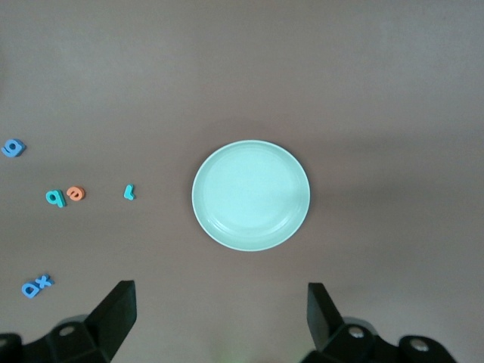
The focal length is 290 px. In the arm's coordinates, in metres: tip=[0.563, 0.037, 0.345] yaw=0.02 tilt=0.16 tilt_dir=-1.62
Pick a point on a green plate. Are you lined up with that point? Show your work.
Green plate: pixel (251, 195)
Going straight down, the gripper lands at: (237, 163)
Error right in the image ≈ 0.024 m
Error up in the image ≈ -0.058 m
Image right, in the arm's axes = (cos(yaw), sin(yaw)) = (cos(0.02), sin(0.02)) = (1.000, 0.020)
Image up, in the arm's axes = (-sin(yaw), cos(yaw)) = (-0.020, 1.000)
Move = error right × image right + error up × image up = 0.024 × (1.000, 0.020) + (-0.058) × (-0.020, 1.000) = (0.025, -0.058) m
Goal = tip + move = (0.563, 0.037) + (0.025, -0.058) = (0.588, -0.021) m
Length of the move = √(0.025² + (-0.058)²) = 0.063 m
Lined up (within 0.02 m)? 0.063 ≥ 0.02, so no
